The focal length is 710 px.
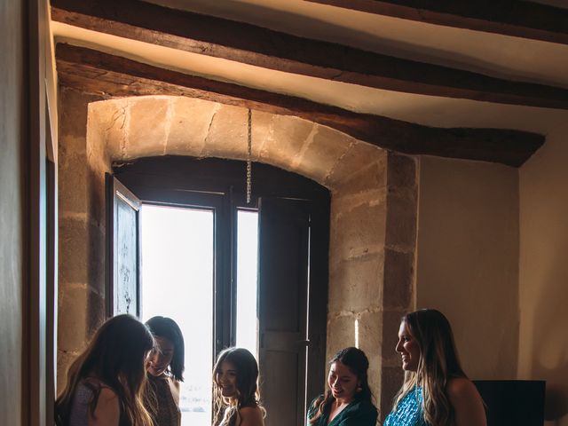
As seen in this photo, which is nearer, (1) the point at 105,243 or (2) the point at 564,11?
(2) the point at 564,11

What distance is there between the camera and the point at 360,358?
2752 mm

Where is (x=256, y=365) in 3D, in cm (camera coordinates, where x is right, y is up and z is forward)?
(-10, -55, 257)

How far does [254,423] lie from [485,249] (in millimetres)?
1621

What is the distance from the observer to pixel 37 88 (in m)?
1.06

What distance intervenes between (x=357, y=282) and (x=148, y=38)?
176cm

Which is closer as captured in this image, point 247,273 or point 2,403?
point 2,403

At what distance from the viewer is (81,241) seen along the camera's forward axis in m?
2.82

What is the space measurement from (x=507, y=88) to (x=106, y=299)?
185 centimetres

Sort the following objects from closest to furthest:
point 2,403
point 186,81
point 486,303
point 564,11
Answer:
point 2,403
point 564,11
point 186,81
point 486,303

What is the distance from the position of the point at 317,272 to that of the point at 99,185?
1.34m

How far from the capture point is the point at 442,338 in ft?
7.75

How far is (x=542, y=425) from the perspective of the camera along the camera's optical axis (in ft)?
10.2

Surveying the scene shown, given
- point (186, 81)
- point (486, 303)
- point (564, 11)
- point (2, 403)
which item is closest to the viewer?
point (2, 403)

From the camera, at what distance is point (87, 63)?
263cm

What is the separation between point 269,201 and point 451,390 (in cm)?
176

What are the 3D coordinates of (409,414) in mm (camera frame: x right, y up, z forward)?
(423, -678, 2400)

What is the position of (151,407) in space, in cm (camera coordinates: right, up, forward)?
(-47, -70, 254)

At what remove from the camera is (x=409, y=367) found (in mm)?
2406

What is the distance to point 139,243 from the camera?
139 inches

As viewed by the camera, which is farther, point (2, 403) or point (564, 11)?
point (564, 11)

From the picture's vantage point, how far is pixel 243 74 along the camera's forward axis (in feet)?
9.43

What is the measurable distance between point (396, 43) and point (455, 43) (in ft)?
0.69
